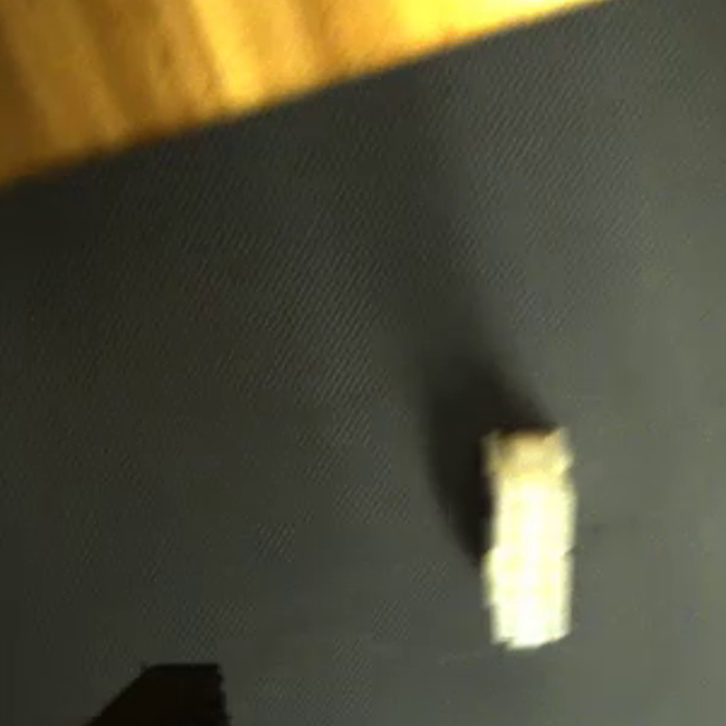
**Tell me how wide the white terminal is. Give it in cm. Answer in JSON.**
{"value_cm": 1.4}

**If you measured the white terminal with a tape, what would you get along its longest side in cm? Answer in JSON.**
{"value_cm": 3.7}

